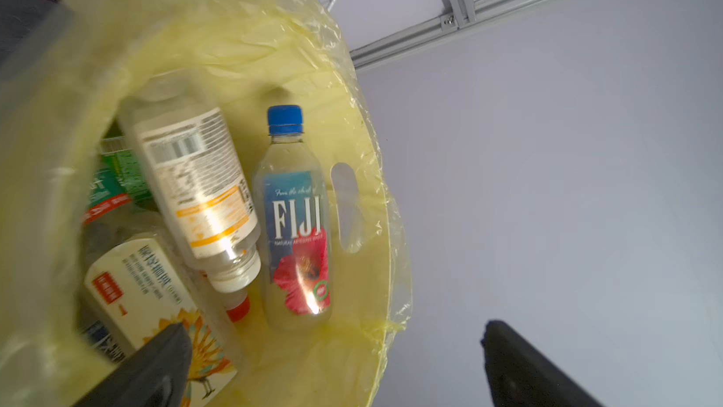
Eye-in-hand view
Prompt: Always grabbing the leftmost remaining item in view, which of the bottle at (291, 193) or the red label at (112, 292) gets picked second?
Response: the bottle

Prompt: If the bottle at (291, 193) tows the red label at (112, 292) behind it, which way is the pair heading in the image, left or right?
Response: right

